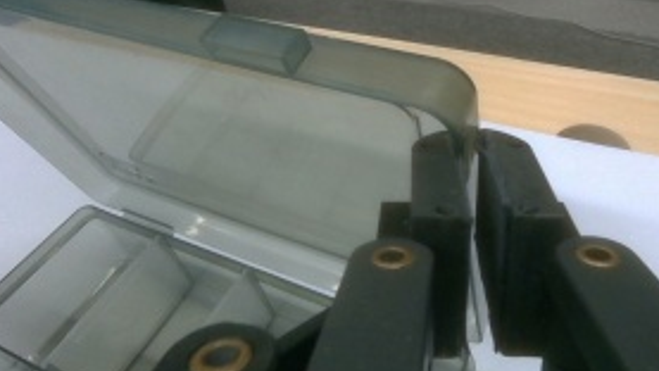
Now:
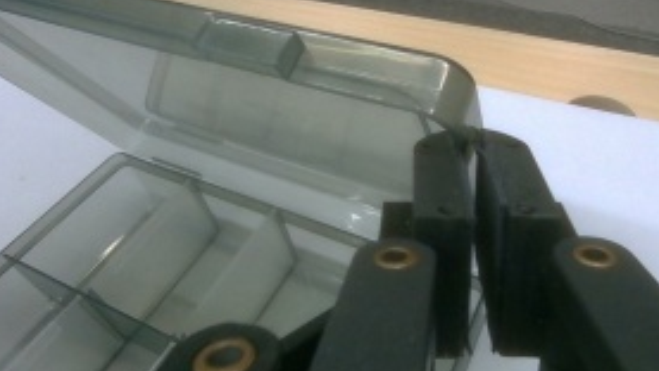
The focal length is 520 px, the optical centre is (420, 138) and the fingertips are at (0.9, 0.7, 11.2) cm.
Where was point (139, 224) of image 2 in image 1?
[105, 286]
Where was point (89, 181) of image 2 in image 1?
[56, 236]
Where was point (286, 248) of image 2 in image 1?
[262, 303]
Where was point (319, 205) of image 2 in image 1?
[297, 267]
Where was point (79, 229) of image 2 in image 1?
[43, 292]
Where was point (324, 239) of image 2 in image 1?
[301, 299]
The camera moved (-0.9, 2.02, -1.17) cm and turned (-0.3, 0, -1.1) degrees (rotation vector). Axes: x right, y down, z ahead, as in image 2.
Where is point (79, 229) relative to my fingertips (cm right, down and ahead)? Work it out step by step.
Match in image 1: (43, 292)
Lens distortion: small
With the camera's turn undone = (43, 292) rotated by (0.3, 0, 1.1) degrees = (41, 282)
Shift in y = 282 - 229 = 53 px
Pixels from centre = 282 - 138 = 144 px
Depth = (focal length × move down - pixels from centre × move ahead) / shift = (520 × 2.02 - 144 × (-1.17)) / 53 = (1050.4 - (-168.48)) / 53 = 1218.88 / 53 = 23.0 cm
Right of the camera ≈ -15.3 cm
Down from the camera ≈ 4.1 cm
Offset = (right, down, depth) - fingertips = (-15.3, 4.1, 23.0) - (0.9, 0.7, 11.2) = (-16.2, 3.4, 11.8) cm
Would the fingertips close on that exact spot? no
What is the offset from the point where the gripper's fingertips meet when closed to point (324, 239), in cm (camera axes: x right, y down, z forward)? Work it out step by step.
Match in image 1: (301, 299)
Lens distortion: small
With the camera's turn undone = (301, 299) rotated by (0.3, 0, 1.1) degrees = (298, 294)
Shift in y = 294 - 239 = 55 px
Pixels from centre = 294 - 138 = 156 px
Depth = (focal length × move down - pixels from centre × move ahead) / shift = (520 × 2.02 - 156 × (-1.17)) / 55 = (1050.4 - (-182.52)) / 55 = 1232.92 / 55 = 22.4 cm
Right of the camera = (x - centre x) × depth / focal length = (324 - 420) × 22.4 / 520 = -4.1 cm
Down from the camera = (y - centre y) × depth / focal length = (239 - 138) × 22.4 / 520 = 4.4 cm
Offset = (right, down, depth) - fingertips = (-4.1, 4.4, 22.4) - (0.9, 0.7, 11.2) = (-5.0, 3.7, 11.2) cm
Would the fingertips close on that exact spot? no
